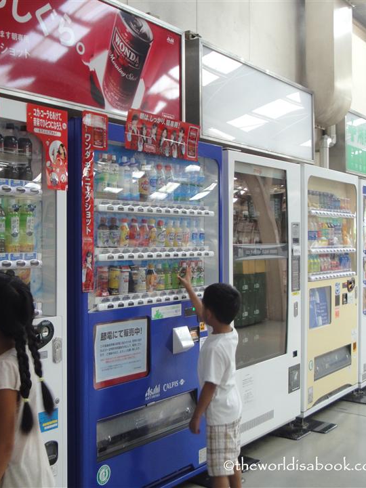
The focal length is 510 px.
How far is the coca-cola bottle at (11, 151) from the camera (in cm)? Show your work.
Edge pixels: (10, 123), (11, 179)
Physical size ≈ 26.9 cm
Size in the image = √((11 − 10)² + (179 − 123)²) = 56 px
Distance from the camera = focal length × physical size ÷ size in the image = 510 × 26.9 ÷ 56 = 245.0 cm
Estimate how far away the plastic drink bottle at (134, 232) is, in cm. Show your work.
Edge pixels: (134, 218), (134, 247)
Physical size ≈ 17.4 cm
Size in the image = 247 − 218 = 29 px
Distance from the camera = focal length × physical size ÷ size in the image = 510 × 17.4 ÷ 29 = 306.0 cm
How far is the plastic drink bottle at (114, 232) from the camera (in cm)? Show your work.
Edge pixels: (113, 217), (113, 247)
Physical size ≈ 17.6 cm
Size in the image = 247 − 217 = 30 px
Distance from the camera = focal length × physical size ÷ size in the image = 510 × 17.6 ÷ 30 = 299.2 cm
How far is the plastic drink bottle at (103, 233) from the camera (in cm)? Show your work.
Edge pixels: (103, 216), (102, 247)
Physical size ≈ 17.8 cm
Size in the image = √((103 − 102)² + (247 − 216)²) = 31 px
Distance from the camera = focal length × physical size ÷ size in the image = 510 × 17.8 ÷ 31 = 292.8 cm
